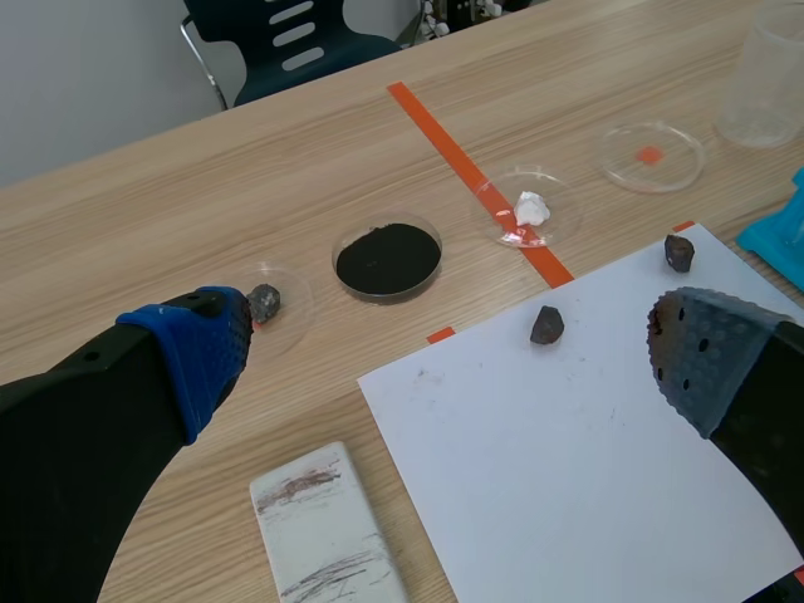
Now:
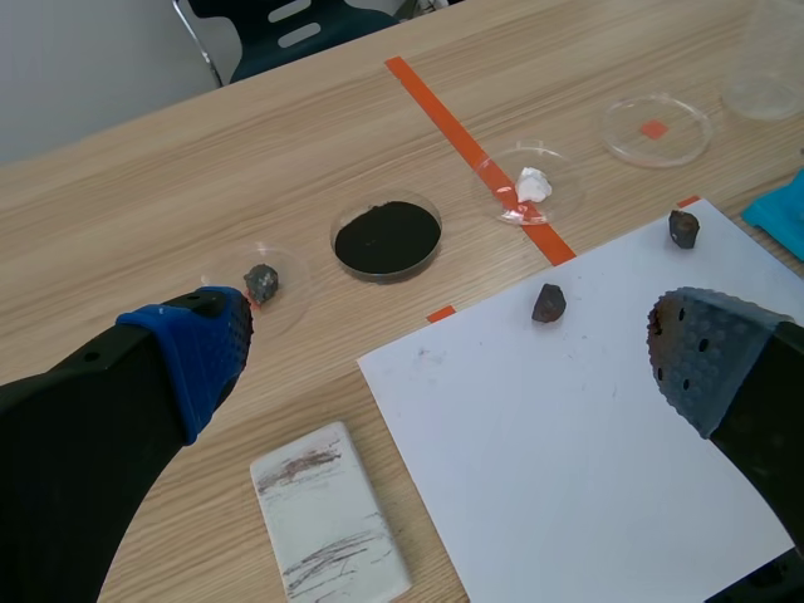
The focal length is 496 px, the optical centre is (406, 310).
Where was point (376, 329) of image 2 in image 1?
[376, 349]
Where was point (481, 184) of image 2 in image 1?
[481, 207]
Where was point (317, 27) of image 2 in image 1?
[320, 51]
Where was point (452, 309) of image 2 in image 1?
[452, 330]
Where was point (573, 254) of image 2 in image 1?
[571, 277]
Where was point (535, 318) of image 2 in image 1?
[534, 340]
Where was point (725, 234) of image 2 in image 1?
[720, 258]
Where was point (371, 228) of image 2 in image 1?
[372, 249]
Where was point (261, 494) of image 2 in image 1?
[261, 513]
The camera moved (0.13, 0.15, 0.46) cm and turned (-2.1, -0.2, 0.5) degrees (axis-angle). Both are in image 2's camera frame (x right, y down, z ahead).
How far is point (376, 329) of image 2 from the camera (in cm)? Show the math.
Same point in image 1: (376, 349)
Lens distortion: small
With the camera's turn undone = (376, 349) rotated by (2.1, 0.2, -0.5) degrees = (378, 331)
Parallax in x = 378 - 376 = 2 px, too small to triangulate
Depth: about 35.1 cm
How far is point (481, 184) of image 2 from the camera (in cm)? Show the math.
Same point in image 1: (481, 207)
Lens distortion: small
With the camera's turn undone = (481, 207) rotated by (2.1, 0.2, -0.5) degrees = (482, 187)
Parallax in y = 187 - 184 = 3 px, too small to triangulate
Depth: about 41.8 cm
